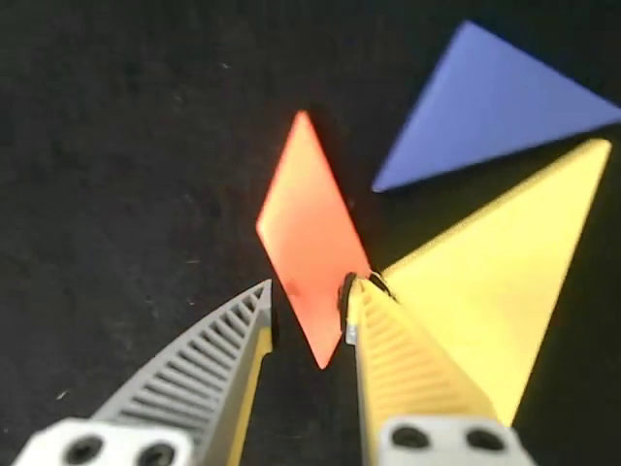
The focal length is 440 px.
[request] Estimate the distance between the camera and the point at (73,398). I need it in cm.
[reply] Approximately 15.2 cm
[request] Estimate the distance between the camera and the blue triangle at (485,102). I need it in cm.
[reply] Approximately 12.2 cm
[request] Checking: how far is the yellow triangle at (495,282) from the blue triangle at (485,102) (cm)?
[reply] Approximately 5.4 cm
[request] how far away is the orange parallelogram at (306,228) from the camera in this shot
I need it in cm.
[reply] Approximately 13.4 cm
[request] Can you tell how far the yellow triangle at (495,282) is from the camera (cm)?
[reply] Approximately 13.6 cm
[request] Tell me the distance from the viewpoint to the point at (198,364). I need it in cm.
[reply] Approximately 9.3 cm
